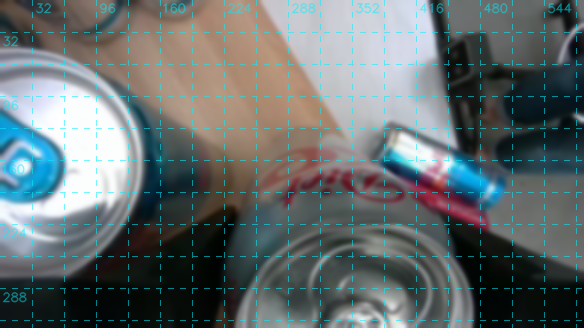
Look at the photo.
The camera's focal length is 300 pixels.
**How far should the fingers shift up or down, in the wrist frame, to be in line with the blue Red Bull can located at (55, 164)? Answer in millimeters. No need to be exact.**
34 up

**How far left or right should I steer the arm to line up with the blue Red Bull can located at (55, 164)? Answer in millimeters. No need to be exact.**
62 left

